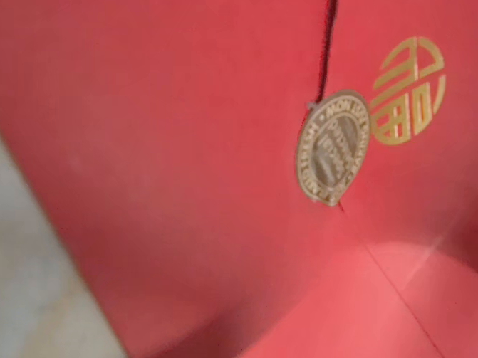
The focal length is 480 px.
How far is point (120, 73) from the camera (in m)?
0.063
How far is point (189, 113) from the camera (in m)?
0.073
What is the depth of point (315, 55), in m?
0.090
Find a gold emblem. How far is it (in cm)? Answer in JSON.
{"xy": [333, 143], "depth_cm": 10.2}
